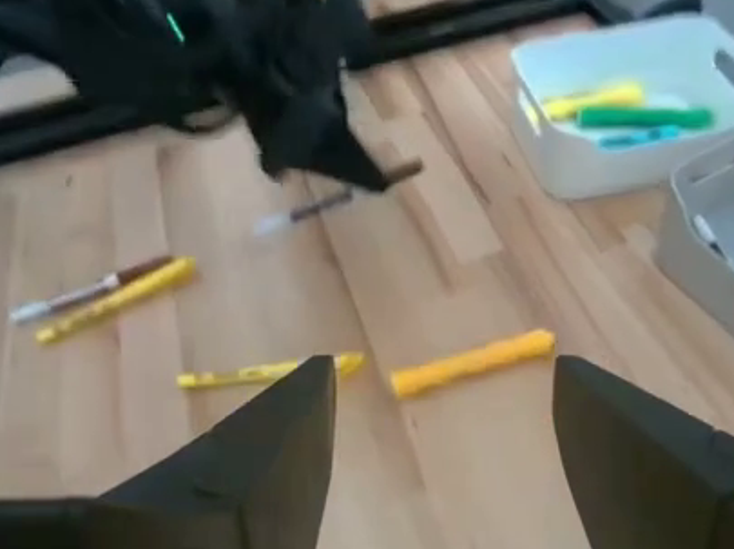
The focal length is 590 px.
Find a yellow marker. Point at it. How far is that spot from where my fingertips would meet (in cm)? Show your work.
Where the fingertips would meet: pixel (450, 380), depth ≈ 10.9 cm
Yellow marker: pixel (171, 276), depth ≈ 48.6 cm
Forward = object depth - fingertip depth = 48.6 - 10.9 = 37.7 cm
Right of the fingertips ≈ -19.5 cm
Down from the fingertips ≈ -2.2 cm
Distance = √(forward² + right² + down²) = √(37.7² + (-19.5)² + (-2.2)²) = 42.5 cm
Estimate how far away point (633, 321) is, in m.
0.438
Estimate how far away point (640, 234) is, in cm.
48.8
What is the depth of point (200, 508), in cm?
5.5
